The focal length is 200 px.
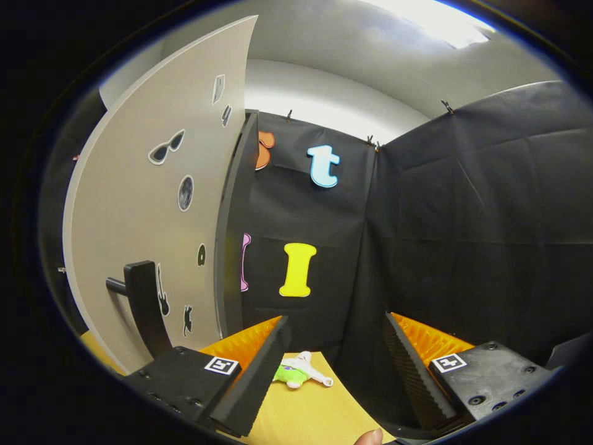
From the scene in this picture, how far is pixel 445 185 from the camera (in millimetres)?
620

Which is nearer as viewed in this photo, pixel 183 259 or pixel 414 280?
pixel 183 259

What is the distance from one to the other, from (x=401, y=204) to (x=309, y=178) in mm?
516

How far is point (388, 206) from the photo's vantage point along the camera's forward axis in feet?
3.236

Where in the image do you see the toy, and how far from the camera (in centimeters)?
(299, 372), 54.8 centimeters

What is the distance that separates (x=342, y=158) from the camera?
1145 mm

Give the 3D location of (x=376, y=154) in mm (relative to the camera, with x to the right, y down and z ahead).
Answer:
(527, -533, 1204)

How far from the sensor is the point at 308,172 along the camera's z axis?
106.4 cm

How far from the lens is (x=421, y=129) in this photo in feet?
2.521

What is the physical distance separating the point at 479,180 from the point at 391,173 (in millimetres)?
576

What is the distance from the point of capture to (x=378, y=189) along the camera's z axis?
1110 mm

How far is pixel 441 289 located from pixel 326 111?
146.7cm

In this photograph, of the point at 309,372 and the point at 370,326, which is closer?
the point at 309,372

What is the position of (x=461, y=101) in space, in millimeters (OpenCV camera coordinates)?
(1700, -1578, 1197)

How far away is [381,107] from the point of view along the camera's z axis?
1490 mm

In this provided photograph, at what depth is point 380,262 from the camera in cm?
97.0

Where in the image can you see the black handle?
(144, 305)

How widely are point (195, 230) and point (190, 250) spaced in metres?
0.035

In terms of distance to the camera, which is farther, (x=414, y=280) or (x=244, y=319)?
(x=244, y=319)
